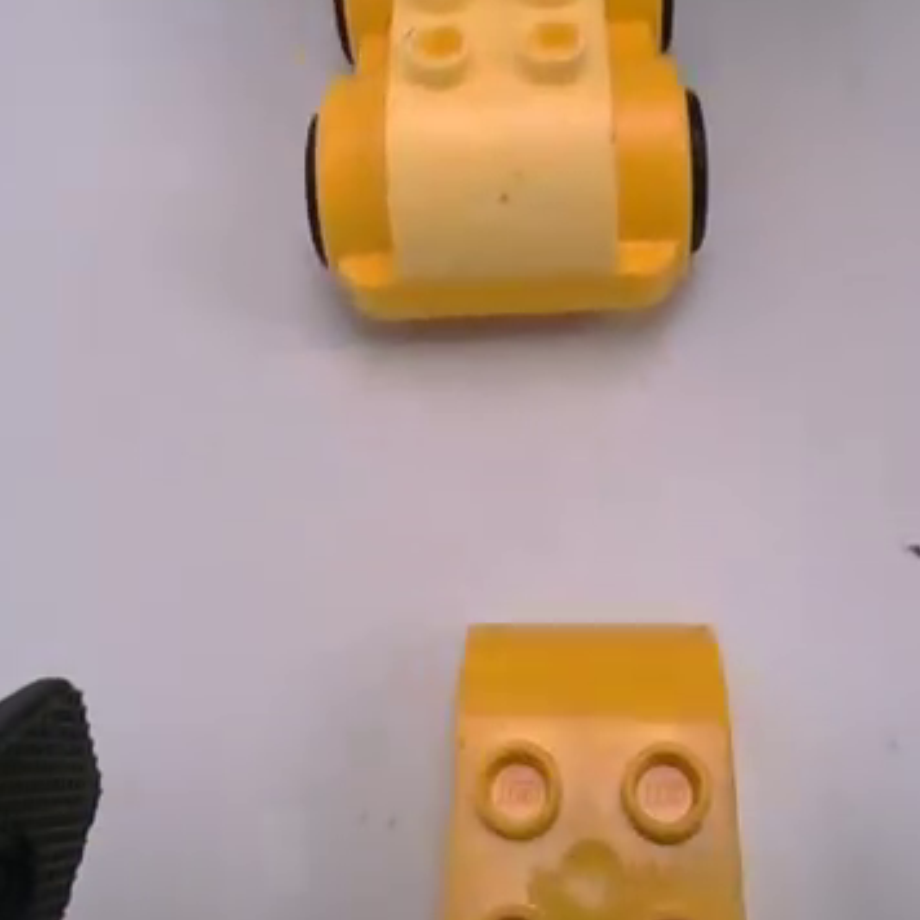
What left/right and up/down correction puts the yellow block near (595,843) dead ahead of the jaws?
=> 0.006 m to the right; 0.022 m down
